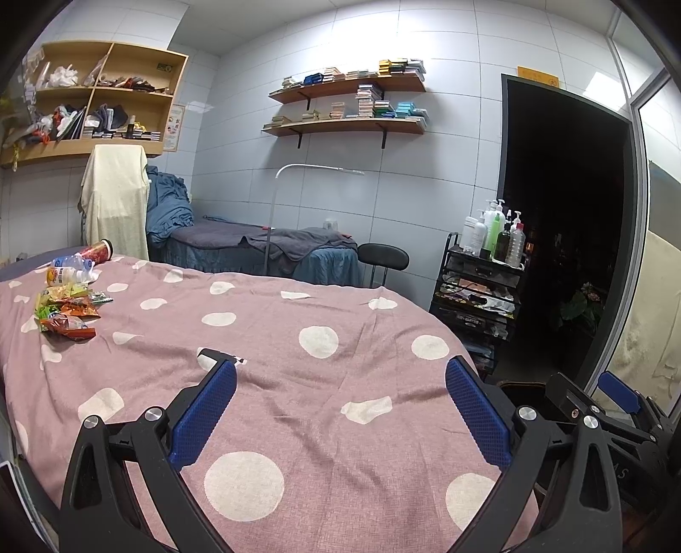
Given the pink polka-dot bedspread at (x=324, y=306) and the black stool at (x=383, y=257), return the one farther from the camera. The black stool lies farther out.
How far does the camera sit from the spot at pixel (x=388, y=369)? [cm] I'd estimate 40.3 centimeters.
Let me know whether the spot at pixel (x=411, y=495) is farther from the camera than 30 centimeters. no
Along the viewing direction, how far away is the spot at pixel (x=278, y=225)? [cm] It's roughly 203.4 centimeters from the lens.
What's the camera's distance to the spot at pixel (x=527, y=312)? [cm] I'd estimate 272.7 centimeters.
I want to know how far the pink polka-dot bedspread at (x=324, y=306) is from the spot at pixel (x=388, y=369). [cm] 19.8 centimeters or so.
